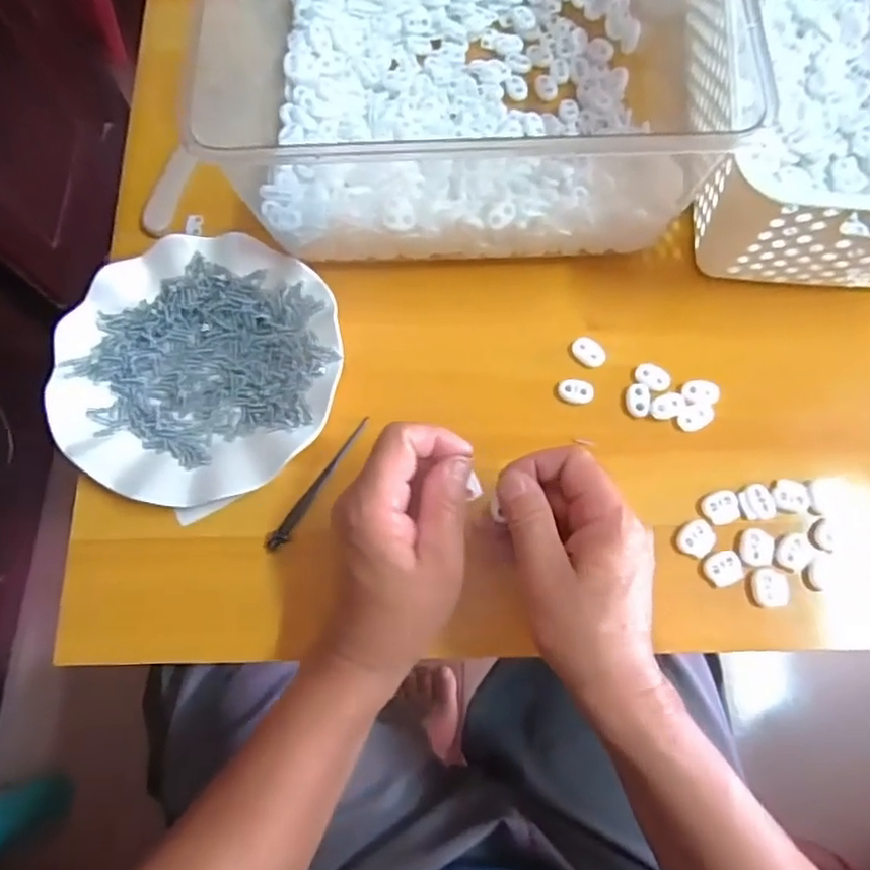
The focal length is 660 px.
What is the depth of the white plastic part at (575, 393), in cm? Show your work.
Edges: (555, 392), (594, 392)
True span across the line of sight ~ 2.6 cm
Apparent span = 594 - 555 = 39 px
Distance = focal length * true span / apparent span = 660 * 2.6 / 39 = 44.0 cm
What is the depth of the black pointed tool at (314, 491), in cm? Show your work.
Edges: (368, 420), (265, 548)
True span across the line of sight ~ 10.6 cm
Apparent span = sqrt((368 - 265)**2 + (548 - 420)**2) = 164 px
Distance = focal length * true span / apparent span = 660 * 10.6 / 164 = 42.7 cm
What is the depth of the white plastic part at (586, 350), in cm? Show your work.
Edges: (570, 352), (606, 352)
True span across the line of sight ~ 2.4 cm
Apparent span = 606 - 570 = 36 px
Distance = focal length * true span / apparent span = 660 * 2.4 / 36 = 44.0 cm
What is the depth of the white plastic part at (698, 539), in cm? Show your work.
Edges: (675, 538), (716, 538)
True span across the line of sight ~ 2.6 cm
Apparent span = 716 - 675 = 41 px
Distance = focal length * true span / apparent span = 660 * 2.6 / 41 = 41.9 cm
